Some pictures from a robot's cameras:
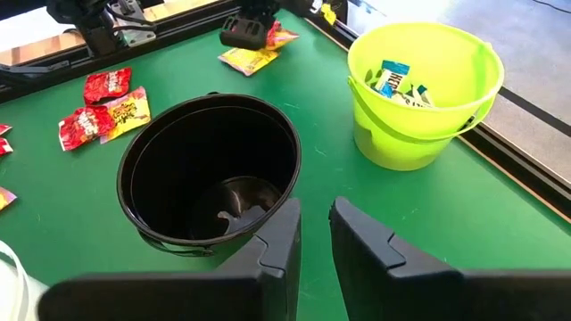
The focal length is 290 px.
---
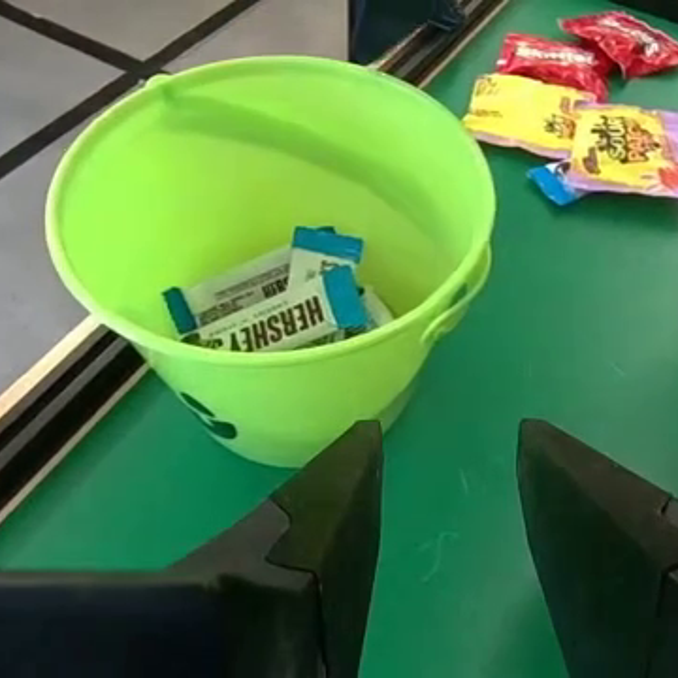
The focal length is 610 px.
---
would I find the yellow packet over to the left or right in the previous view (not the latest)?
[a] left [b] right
[a] left
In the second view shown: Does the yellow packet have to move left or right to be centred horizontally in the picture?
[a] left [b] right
[a] left
